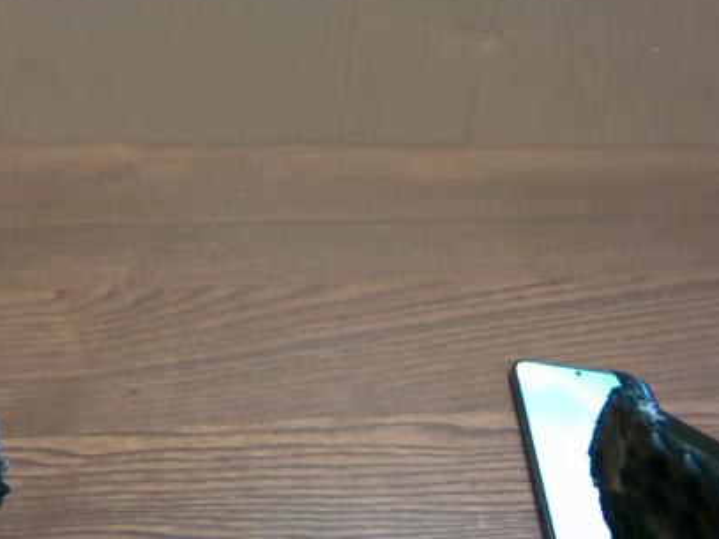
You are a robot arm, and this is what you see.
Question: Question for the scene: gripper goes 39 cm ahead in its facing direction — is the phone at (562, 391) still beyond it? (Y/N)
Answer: N

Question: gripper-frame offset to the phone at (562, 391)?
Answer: right: 16.1 cm; down: 15.5 cm; forward: 17.7 cm

